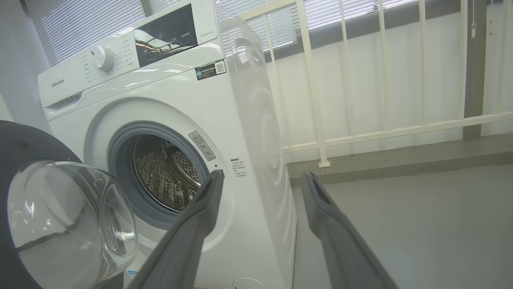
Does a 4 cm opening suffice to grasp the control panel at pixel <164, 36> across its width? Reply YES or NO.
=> NO.
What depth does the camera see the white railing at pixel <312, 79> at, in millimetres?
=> Around 1167 mm.
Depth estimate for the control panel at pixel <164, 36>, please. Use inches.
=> Around 15.8 in.
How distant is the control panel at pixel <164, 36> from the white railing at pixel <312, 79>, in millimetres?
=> Around 955 mm.
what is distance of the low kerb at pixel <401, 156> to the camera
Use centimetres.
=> Around 118.0 cm.
